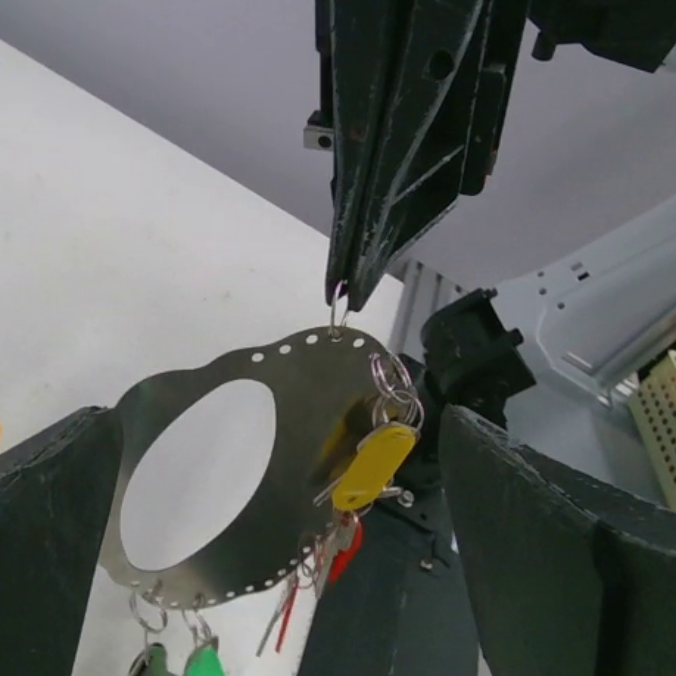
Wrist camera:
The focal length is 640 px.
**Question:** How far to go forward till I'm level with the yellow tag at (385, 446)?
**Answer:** about 50 millimeters

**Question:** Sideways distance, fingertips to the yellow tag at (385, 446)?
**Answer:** 43 millimeters to the right

